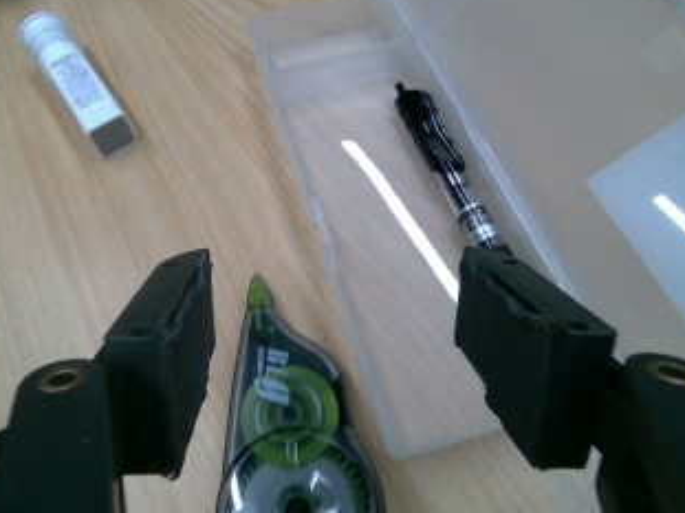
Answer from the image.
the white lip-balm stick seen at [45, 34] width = 18 millimeters.
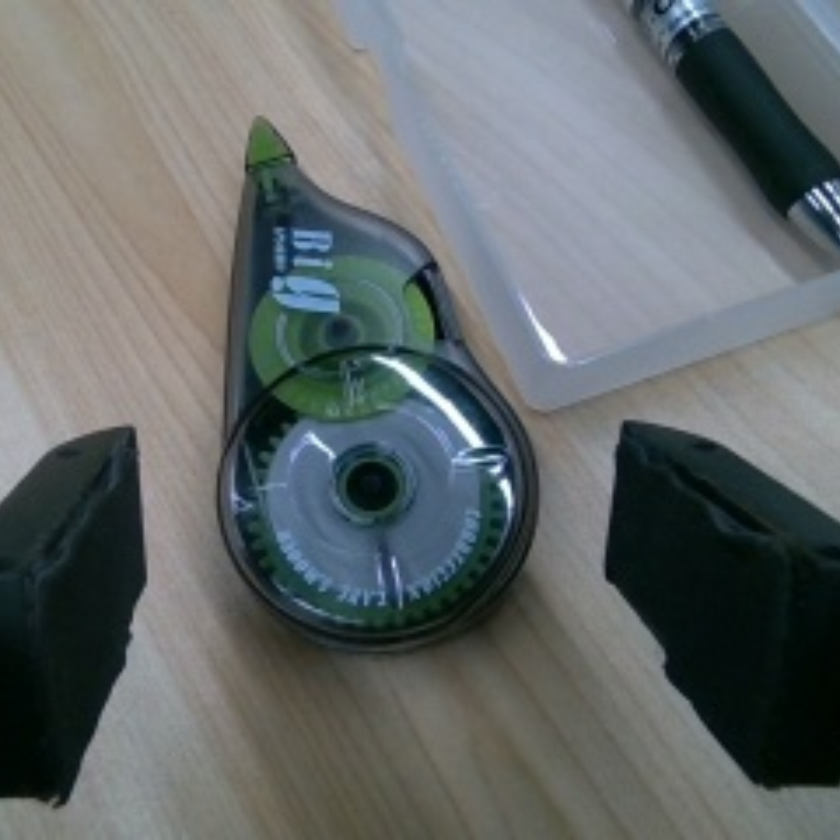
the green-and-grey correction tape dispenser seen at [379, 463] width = 44 millimeters.
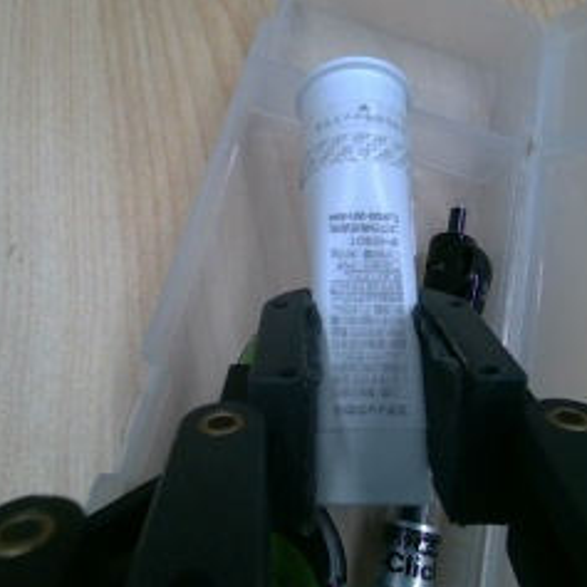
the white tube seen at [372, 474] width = 15 millimeters.
